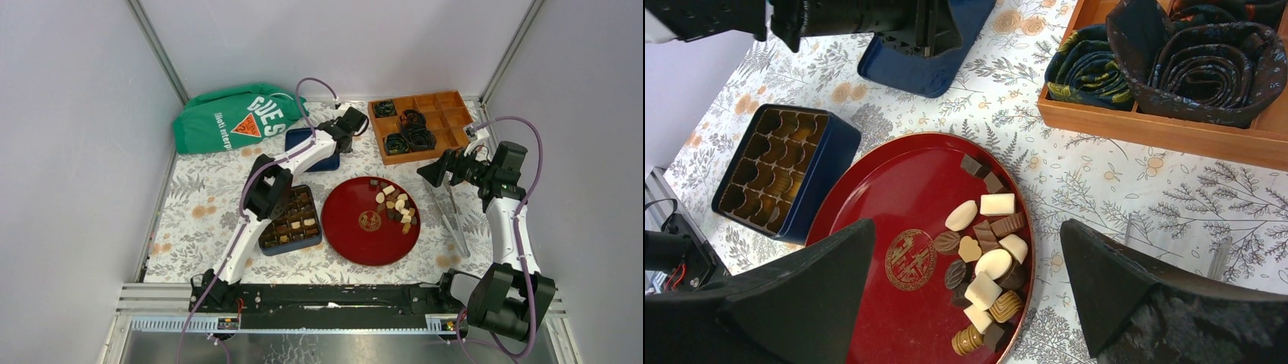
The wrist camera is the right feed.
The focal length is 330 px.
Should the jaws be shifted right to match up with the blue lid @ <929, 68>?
no

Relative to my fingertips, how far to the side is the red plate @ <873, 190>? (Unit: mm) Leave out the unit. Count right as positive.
-129

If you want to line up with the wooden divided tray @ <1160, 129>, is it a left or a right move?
right

